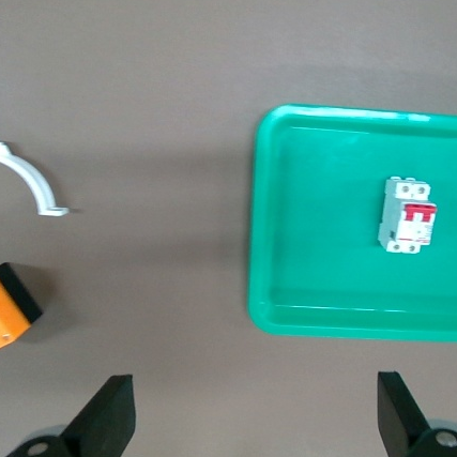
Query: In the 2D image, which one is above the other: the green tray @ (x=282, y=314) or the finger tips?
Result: The green tray @ (x=282, y=314).
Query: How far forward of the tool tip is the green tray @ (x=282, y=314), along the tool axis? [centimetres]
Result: 32.8 cm.
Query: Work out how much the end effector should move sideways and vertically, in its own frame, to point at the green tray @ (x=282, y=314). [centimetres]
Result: Right by 1.3 cm, down by 8.0 cm.
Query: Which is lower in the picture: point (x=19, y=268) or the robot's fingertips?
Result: The robot's fingertips.
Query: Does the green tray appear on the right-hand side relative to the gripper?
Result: Yep.
